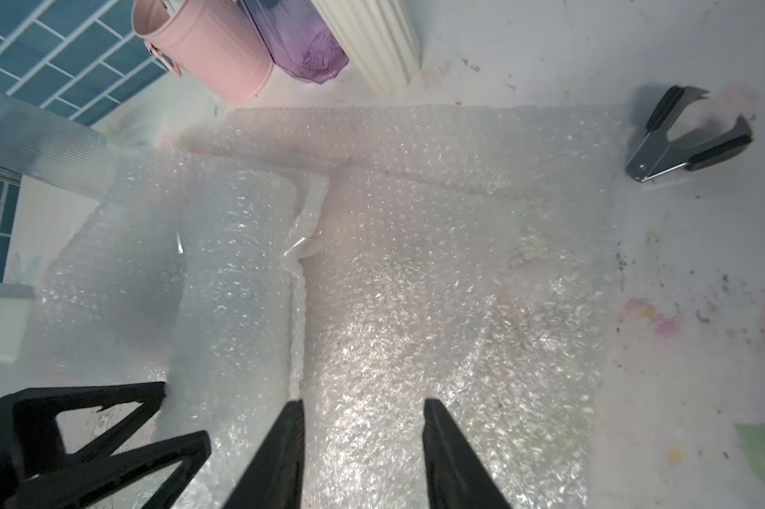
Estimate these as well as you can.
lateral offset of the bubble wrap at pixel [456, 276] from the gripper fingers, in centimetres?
right by 7.7cm
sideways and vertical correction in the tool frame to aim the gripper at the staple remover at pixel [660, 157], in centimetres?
right by 19.2cm, up by 3.0cm
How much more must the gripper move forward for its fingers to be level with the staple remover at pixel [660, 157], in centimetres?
14.4cm
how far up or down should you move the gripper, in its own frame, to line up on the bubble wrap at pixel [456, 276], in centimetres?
down by 5.9cm
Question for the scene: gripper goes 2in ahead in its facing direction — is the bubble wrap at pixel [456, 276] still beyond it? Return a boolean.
true
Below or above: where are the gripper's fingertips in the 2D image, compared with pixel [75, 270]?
below
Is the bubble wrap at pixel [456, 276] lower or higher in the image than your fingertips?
higher
